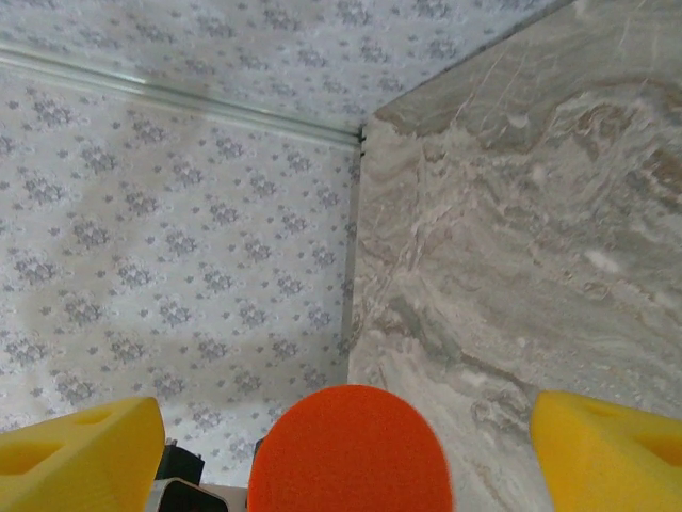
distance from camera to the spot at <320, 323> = 79.9 cm.
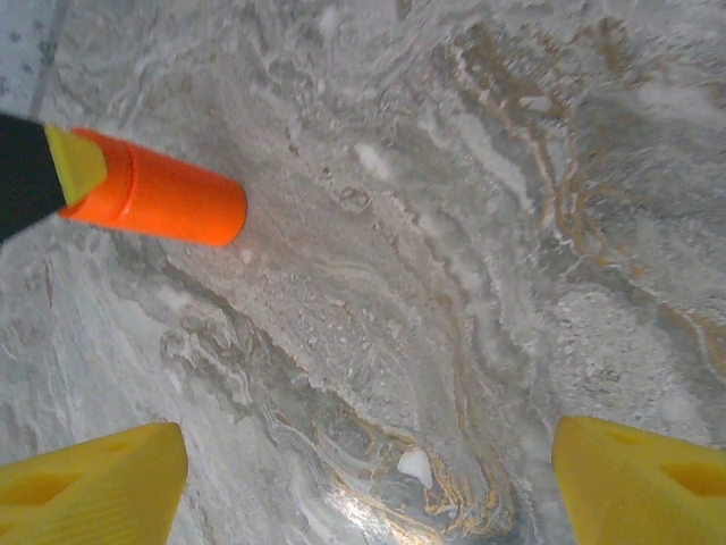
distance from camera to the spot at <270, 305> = 30.2 cm.
